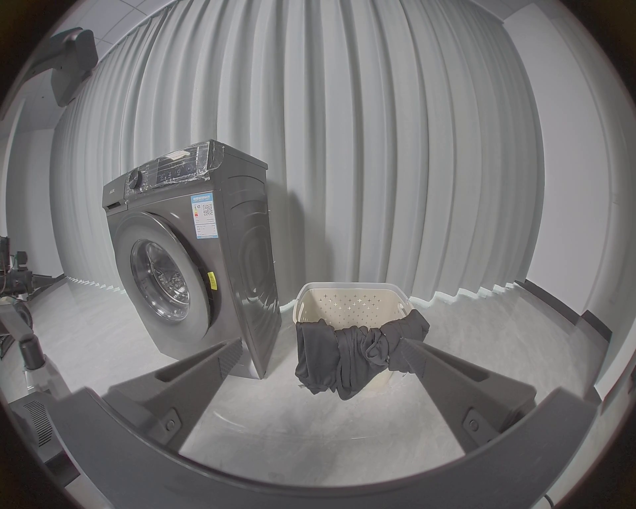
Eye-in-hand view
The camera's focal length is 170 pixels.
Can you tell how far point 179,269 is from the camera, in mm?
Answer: 397 millimeters
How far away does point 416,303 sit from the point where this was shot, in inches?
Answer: 41.7 inches
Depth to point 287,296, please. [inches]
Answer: 41.8 inches
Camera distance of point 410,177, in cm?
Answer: 81.7 centimeters
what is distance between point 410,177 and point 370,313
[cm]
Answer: 72.7 centimeters
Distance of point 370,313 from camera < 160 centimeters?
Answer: yep
